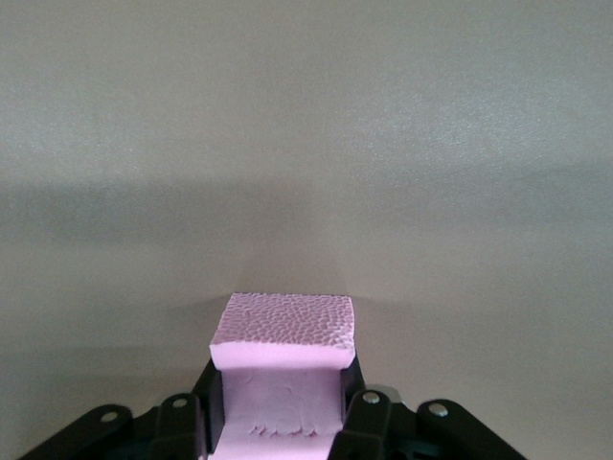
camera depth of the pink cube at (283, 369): 13.3 cm
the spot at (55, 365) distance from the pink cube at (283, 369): 14.4 cm
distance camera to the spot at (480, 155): 18.3 cm
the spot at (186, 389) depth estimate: 20.0 cm
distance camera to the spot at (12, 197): 18.3 cm
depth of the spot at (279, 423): 13.3 cm
